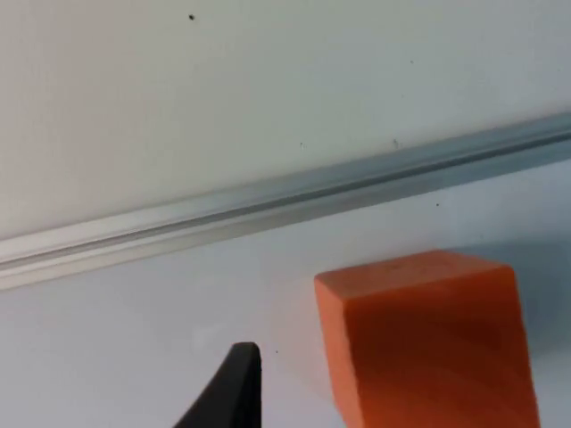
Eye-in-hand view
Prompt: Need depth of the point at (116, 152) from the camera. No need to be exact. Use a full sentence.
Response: Along the camera's viewing axis, the point at (116, 152) is 20 cm out.

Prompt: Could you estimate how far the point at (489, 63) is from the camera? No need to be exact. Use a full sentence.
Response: The distance from the camera to the point at (489, 63) is 21 cm.

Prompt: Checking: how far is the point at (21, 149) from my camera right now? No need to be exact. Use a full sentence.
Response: The point at (21, 149) lies at roughly 20 cm from the camera.

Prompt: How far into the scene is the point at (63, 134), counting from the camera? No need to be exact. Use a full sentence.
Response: The camera sees the point at (63, 134) at a depth of 20 cm.

